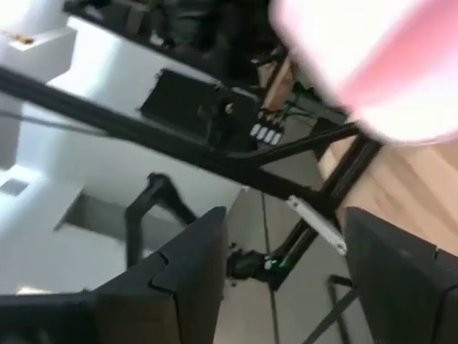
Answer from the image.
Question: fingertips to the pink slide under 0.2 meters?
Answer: Yes.

